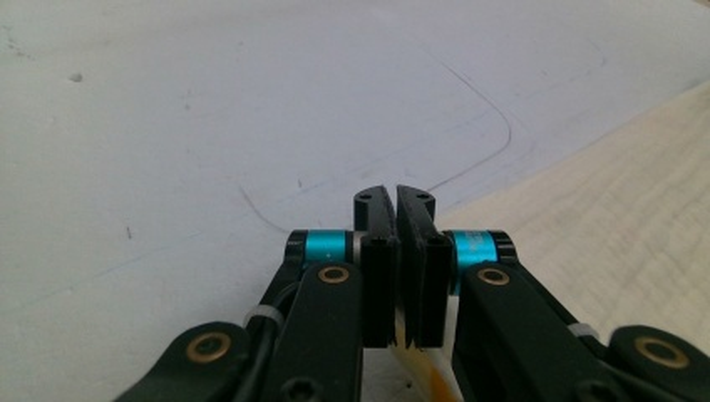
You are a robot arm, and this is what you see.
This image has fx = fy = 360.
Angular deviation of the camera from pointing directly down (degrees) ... 38
